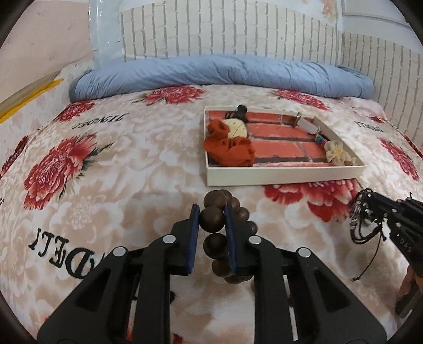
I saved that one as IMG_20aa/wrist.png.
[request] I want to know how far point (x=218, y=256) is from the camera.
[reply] 9.8 cm.
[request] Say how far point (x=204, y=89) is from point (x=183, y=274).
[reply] 71.5 cm.
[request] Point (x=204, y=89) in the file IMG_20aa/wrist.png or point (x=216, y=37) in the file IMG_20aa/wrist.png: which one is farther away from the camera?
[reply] Point (x=216, y=37) in the file IMG_20aa/wrist.png.
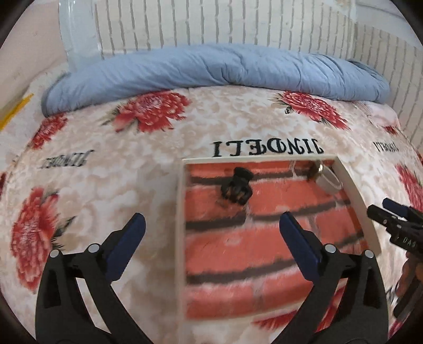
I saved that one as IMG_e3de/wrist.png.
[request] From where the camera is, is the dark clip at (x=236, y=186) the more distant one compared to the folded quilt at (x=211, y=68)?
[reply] No.
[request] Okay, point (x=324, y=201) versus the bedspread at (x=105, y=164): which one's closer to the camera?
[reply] Point (x=324, y=201).
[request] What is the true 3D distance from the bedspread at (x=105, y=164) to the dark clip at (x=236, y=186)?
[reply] 28.1 cm.
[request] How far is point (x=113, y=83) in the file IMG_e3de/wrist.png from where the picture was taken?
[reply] 48.9 cm.
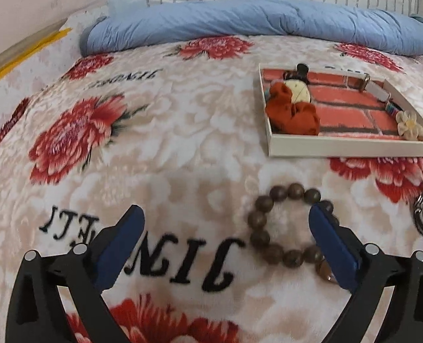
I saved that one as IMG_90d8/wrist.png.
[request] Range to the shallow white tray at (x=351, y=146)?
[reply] 21.6 cm.
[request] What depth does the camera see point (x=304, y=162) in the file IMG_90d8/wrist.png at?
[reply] 24.3 cm.
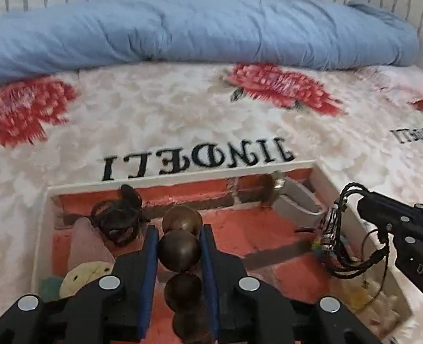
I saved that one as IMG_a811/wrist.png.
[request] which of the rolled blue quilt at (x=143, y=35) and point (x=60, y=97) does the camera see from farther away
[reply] The rolled blue quilt at (x=143, y=35).
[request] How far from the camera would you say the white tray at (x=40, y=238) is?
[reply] 19.6 cm.
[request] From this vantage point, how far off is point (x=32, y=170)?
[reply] 29.6 cm.
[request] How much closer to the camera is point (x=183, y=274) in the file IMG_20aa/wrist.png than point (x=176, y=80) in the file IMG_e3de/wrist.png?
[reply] 46.6 cm.
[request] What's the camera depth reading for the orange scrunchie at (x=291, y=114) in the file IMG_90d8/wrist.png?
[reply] 23.9 cm.
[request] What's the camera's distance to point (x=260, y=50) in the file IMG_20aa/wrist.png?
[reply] 93.9 cm.
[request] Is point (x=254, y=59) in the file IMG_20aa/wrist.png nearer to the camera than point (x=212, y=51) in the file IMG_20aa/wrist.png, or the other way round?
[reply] Point (x=254, y=59) in the file IMG_20aa/wrist.png.
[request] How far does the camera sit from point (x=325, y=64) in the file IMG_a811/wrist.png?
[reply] 71.3 cm.
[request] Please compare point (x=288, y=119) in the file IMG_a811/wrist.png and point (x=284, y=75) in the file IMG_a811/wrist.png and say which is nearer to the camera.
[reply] Point (x=288, y=119) in the file IMG_a811/wrist.png.
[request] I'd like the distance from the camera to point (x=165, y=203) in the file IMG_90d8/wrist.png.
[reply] 22.7 cm.
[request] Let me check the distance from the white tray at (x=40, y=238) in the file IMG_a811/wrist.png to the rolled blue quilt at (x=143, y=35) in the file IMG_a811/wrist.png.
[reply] 50.7 cm.
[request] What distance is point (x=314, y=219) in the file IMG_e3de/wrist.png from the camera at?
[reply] 22.4 cm.
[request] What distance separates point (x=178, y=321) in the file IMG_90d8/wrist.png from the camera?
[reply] 14.1 cm.
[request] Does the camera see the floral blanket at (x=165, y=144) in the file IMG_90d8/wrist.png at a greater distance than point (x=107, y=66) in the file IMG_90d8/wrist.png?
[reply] No.
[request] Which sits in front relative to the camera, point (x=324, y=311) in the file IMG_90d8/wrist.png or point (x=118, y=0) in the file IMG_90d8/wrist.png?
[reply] Point (x=324, y=311) in the file IMG_90d8/wrist.png.
